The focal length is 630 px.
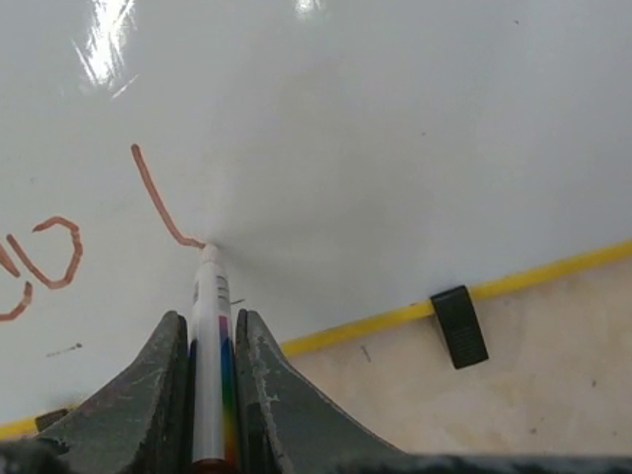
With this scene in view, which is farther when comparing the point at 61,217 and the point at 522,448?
the point at 522,448

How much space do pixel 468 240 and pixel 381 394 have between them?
70 mm

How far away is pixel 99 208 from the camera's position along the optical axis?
214 mm

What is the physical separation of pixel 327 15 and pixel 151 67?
0.191 ft

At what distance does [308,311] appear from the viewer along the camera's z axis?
239 millimetres

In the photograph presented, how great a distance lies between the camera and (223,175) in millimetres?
215

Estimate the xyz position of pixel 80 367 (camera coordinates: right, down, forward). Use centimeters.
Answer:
(-9.2, 5.1, 23.5)

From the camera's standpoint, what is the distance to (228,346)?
131 mm

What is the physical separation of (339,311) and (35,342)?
117 millimetres

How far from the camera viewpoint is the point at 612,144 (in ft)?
0.74

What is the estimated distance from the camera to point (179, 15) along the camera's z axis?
0.19 meters

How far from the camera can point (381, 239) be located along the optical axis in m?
0.23

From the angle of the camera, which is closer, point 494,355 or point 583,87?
point 583,87

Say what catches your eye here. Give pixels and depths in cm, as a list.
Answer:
- slim white marker [209,276]: 18.2 cm

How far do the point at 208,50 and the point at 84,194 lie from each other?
6.5cm

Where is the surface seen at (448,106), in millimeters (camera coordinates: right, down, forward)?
(43, -43, 216)

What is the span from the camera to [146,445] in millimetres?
72
